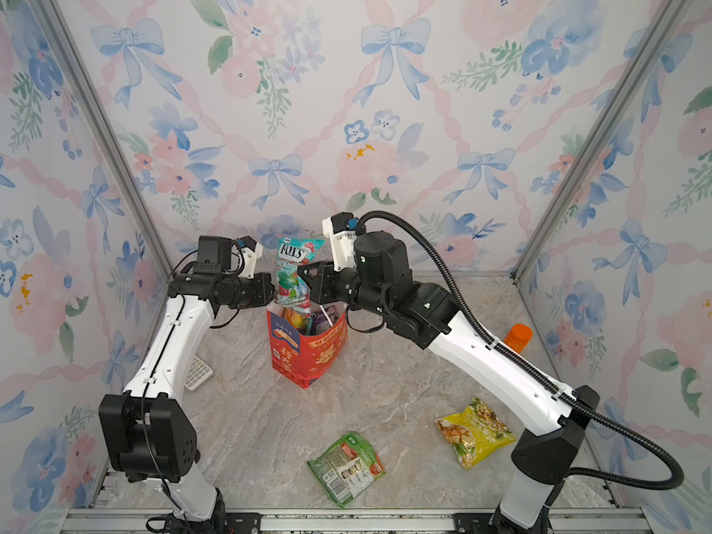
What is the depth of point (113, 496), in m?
0.802
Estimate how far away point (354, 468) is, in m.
0.828
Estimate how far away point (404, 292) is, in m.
0.526
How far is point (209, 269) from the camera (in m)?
0.645
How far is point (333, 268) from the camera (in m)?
0.588
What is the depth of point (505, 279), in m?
1.233
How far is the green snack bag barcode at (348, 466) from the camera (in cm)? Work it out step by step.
Edges: (332, 445), (365, 487)
Actual span: about 11.6 cm
Span in the image = sqrt((365 - 332)^2 + (487 - 445)^2) = 53 px
Focal length: about 360 px
Distance = focal length * actual span / span in the image = 360 * 11.6 / 53 = 78.8 cm
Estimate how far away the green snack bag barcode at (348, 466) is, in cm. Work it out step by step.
Edges: (323, 486), (374, 447)
Actual span: about 14.6 cm
Span in the image = sqrt((374 - 323)^2 + (486 - 447)^2) = 64 px
Distance = focal length * actual span / span in the image = 360 * 14.6 / 64 = 82.1 cm
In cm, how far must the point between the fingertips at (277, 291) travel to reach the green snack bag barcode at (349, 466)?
43.1
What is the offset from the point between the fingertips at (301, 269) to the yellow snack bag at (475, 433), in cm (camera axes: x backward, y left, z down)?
-17.8, -39.6, 36.4
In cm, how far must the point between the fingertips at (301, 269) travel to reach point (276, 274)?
7.8
